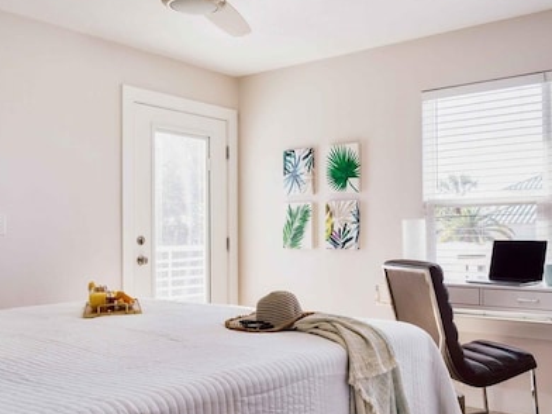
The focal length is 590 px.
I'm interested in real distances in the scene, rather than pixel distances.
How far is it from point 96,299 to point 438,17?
8.20 ft

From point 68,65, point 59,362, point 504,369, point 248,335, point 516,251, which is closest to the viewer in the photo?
point 59,362

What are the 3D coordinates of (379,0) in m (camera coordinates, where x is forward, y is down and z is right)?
(3.27, -1.14, 0.58)

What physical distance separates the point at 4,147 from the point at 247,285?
210cm

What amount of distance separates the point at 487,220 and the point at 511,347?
2.66ft

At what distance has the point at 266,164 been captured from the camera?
476cm

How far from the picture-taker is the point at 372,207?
410cm

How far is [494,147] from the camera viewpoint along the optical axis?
357 cm

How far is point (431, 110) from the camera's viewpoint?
385cm

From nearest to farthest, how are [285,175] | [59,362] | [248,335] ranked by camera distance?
[59,362]
[248,335]
[285,175]

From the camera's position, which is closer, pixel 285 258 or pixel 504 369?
pixel 504 369

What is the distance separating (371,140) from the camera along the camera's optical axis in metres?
4.12

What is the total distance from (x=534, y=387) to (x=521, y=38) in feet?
6.69

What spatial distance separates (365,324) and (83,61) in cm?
280

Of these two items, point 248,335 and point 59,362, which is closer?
point 59,362

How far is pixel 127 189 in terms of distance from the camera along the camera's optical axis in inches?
163

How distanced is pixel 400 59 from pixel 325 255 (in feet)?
4.89

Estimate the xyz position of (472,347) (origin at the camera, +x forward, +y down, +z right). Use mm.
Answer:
(3039, 750, 1052)

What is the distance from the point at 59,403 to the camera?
127 centimetres

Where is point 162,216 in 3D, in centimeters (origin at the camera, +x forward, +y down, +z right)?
(437, 7, -82)

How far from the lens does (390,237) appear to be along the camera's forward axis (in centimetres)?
398

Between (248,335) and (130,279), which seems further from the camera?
(130,279)

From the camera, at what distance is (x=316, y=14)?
11.5 ft
